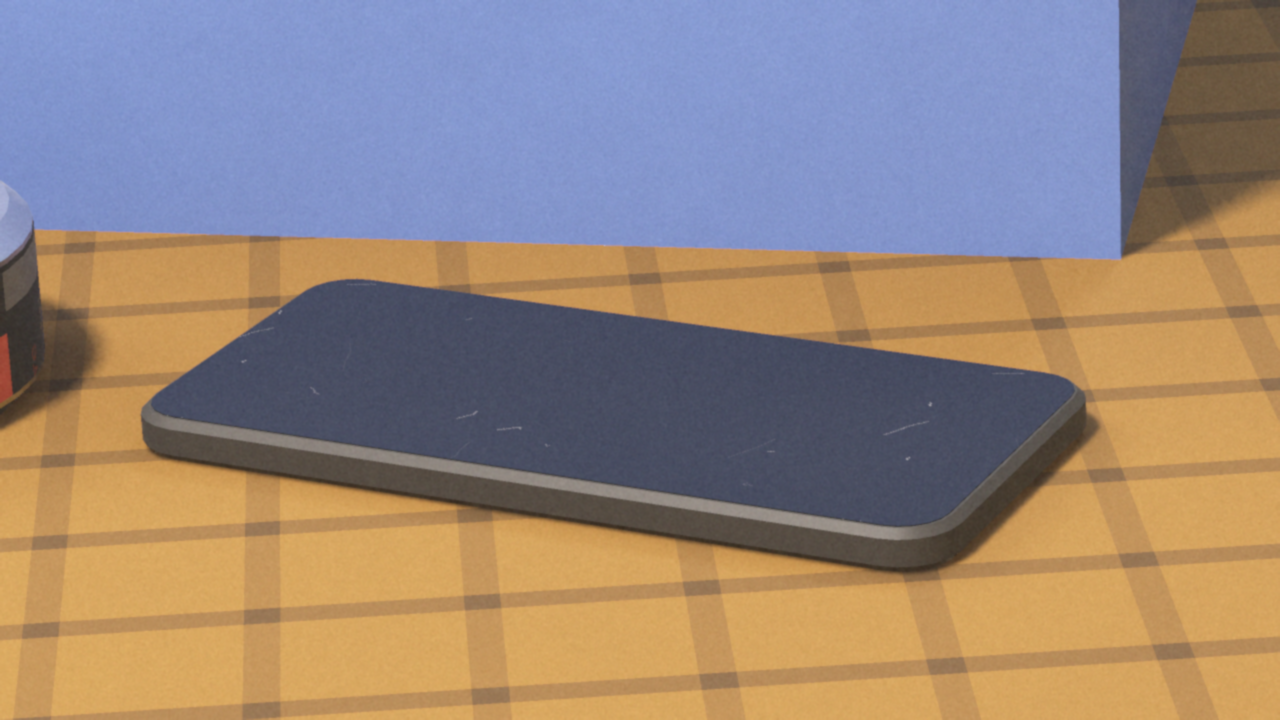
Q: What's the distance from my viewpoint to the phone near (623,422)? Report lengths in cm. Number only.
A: 92.5
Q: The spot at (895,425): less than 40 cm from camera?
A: No.
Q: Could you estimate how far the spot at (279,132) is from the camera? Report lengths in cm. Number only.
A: 103.6
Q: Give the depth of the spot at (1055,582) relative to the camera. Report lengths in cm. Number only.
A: 87.4
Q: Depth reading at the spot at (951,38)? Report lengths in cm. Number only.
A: 100.3
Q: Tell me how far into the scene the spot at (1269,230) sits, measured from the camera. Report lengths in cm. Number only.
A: 102.5
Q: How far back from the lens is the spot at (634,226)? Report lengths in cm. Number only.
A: 103.0
